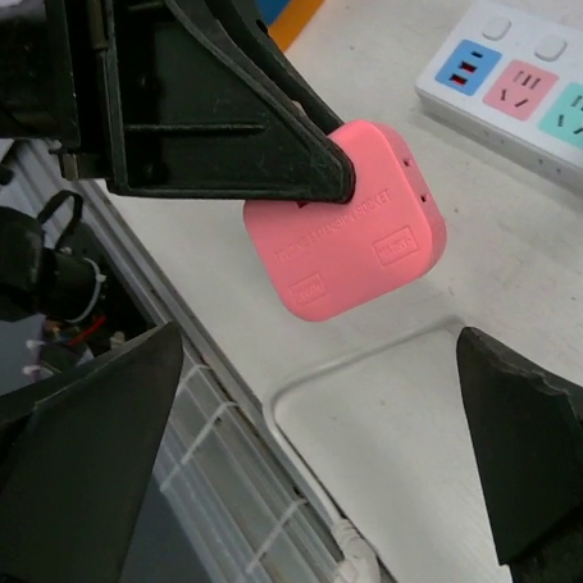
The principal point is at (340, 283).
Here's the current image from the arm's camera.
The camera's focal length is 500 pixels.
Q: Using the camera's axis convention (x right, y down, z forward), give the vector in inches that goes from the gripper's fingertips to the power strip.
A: (4.6, -6.7, 6.9)
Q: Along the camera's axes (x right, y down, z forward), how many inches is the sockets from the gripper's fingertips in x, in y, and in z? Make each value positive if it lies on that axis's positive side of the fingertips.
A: (4.9, -5.4, 6.3)
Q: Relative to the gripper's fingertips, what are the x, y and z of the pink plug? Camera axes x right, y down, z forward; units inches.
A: (0.3, -1.4, 0.8)
